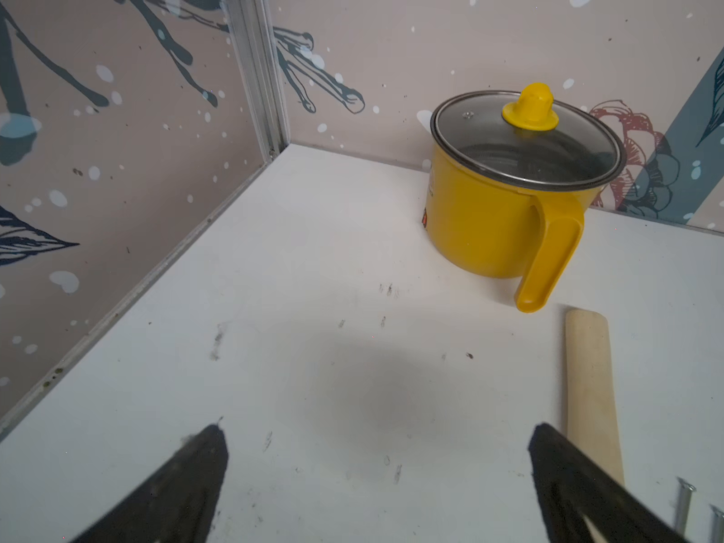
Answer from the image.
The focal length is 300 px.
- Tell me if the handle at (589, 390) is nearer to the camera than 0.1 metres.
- no
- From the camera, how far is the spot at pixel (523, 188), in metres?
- ~0.225 metres
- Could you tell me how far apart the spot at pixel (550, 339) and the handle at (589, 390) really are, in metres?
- ~0.056 metres
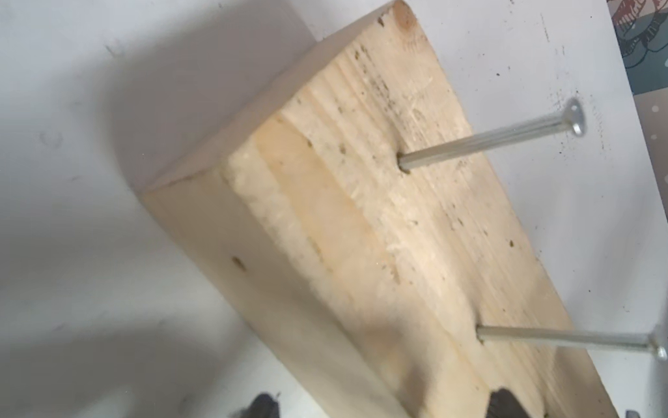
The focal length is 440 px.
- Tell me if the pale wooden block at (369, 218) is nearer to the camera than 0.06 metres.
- no
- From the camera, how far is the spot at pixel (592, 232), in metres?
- ~0.312 metres
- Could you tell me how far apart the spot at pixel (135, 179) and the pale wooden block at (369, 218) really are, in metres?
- ~0.055 metres
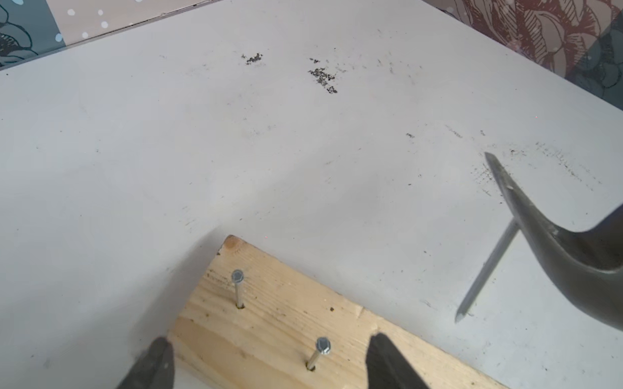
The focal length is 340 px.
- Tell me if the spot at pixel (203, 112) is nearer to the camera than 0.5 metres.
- yes
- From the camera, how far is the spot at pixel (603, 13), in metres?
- ~0.486 metres
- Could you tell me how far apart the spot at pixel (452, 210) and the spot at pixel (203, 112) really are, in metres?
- ~0.268 metres
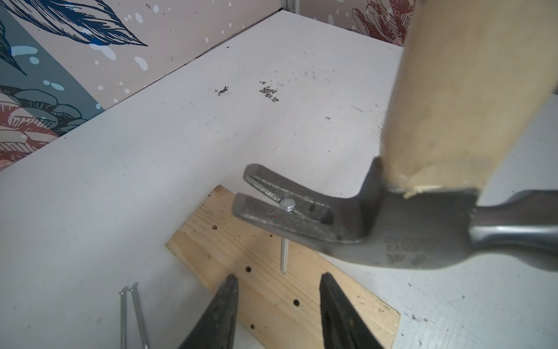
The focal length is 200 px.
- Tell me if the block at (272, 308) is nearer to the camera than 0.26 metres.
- yes
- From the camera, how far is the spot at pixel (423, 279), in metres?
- ~0.197 metres
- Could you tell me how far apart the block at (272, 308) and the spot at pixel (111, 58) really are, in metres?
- ~0.495 metres
